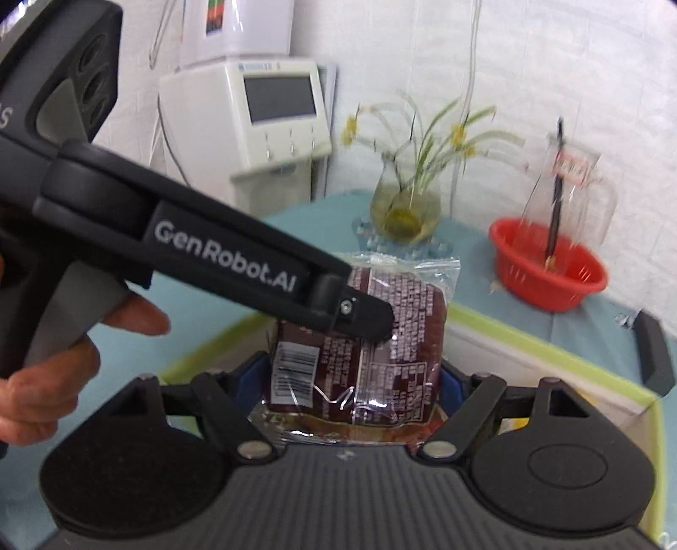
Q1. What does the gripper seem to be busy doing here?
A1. Picking up or placing a packet

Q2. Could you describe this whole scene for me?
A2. A gripper holds a dark, clear-wrapped packet over an open box with a pale green rim on a blue-green surface. Another black gripper arm and a hand come in from the left. Behind them are a white device with a small screen, a vase of yellow flowers, and a clear pitcher with a red basket, all against a white brick-patterned wall.

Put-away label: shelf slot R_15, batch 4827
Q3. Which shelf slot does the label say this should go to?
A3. The label says it should go to shelf slot R_15.

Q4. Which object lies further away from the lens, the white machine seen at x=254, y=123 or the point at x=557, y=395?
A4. It would be the white machine seen at x=254, y=123.

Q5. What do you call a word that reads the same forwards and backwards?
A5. A word that reads the same both ways is called a palindrome.

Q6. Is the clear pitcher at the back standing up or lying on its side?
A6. The clear pitcher is standing upright.

